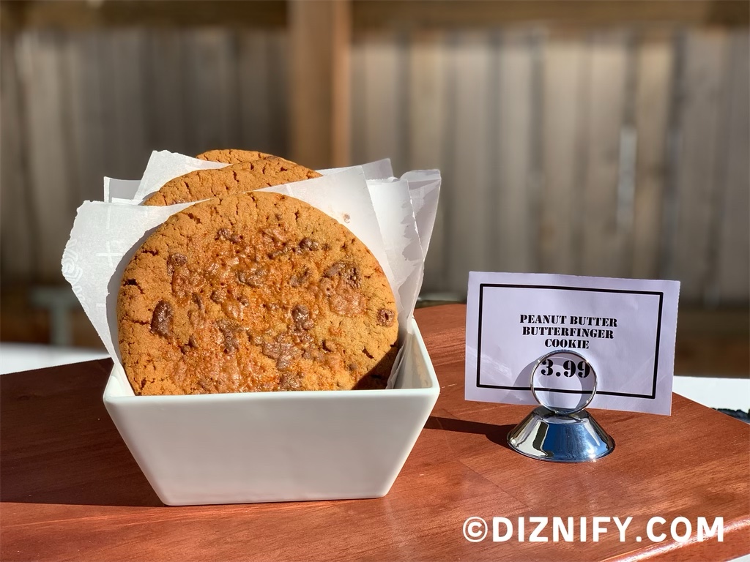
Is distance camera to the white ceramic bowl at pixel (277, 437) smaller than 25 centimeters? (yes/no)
no

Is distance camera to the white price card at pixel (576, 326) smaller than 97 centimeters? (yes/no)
yes

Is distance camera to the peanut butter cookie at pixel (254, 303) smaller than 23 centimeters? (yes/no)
no

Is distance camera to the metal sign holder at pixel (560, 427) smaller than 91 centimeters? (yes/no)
yes

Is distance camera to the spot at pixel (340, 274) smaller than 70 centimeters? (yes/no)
yes

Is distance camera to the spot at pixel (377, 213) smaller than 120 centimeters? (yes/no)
yes

